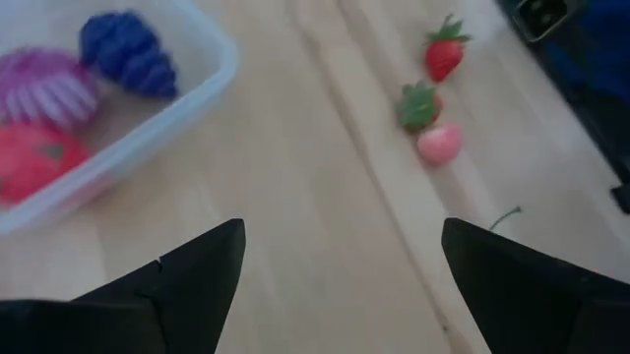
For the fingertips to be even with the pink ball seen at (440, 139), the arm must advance 5.8 inches.
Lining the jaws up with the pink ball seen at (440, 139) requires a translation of 3.3 inches to the right and 0.0 inches up.
